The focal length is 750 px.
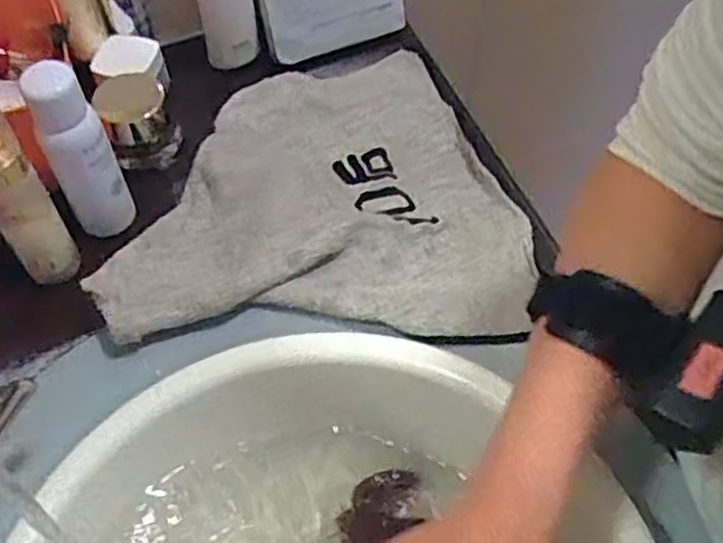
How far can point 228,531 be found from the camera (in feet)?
1.60

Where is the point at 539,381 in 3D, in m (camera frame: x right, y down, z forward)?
(0.081, 0.051, 0.346)

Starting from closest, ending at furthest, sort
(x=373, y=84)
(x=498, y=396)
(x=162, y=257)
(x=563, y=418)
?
(x=563, y=418) < (x=498, y=396) < (x=162, y=257) < (x=373, y=84)

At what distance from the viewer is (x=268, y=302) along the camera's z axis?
0.52 m

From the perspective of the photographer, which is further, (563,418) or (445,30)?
(445,30)

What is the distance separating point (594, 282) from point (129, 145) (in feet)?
1.28

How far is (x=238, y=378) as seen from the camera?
19.37 inches

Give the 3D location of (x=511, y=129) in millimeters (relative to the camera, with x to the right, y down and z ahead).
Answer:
(188, -179, 958)

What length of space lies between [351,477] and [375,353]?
3.66 inches

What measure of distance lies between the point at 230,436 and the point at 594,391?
0.863 feet

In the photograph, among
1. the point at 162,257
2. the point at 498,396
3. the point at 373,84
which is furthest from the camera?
the point at 373,84

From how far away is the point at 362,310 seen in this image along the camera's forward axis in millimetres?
511

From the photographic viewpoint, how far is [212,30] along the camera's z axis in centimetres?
64.6

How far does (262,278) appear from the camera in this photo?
50.7 centimetres

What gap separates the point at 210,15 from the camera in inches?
24.99

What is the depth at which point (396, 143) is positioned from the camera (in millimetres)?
624

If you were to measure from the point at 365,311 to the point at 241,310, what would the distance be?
8.6 centimetres

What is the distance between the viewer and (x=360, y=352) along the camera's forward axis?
492 millimetres

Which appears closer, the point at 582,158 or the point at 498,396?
the point at 498,396

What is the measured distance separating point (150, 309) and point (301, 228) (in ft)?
0.42

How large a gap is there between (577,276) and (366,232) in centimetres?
20.9

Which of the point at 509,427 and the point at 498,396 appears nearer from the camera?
the point at 509,427

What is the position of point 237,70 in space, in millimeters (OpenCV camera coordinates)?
(-113, -183, 682)
